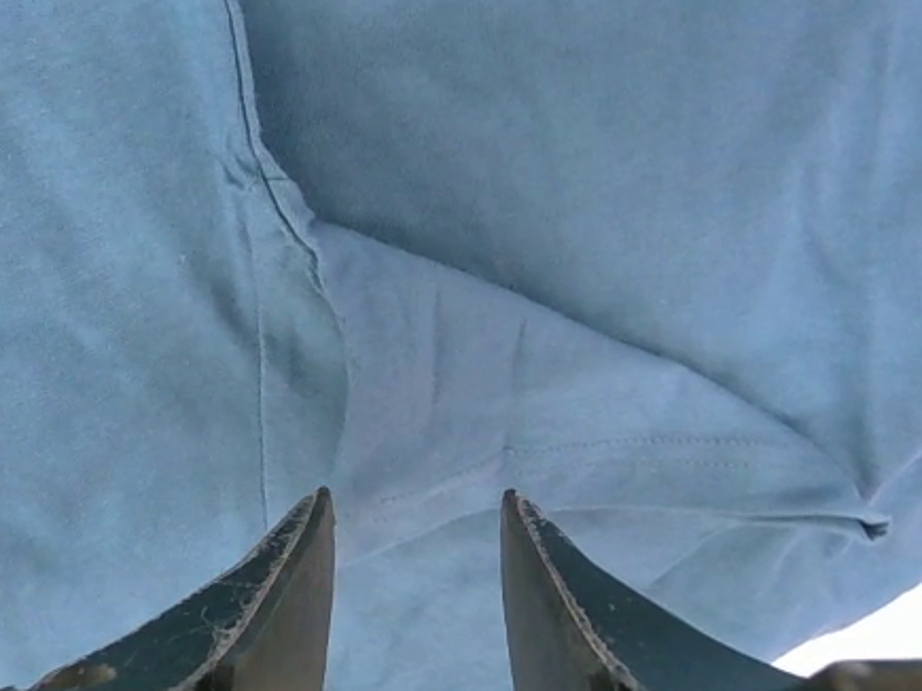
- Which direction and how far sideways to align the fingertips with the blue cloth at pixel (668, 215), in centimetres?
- right: 5.9 cm
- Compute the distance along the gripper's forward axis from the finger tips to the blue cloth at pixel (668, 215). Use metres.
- 0.079 m
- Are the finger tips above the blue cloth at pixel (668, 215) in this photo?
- no
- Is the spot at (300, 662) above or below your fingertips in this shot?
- below
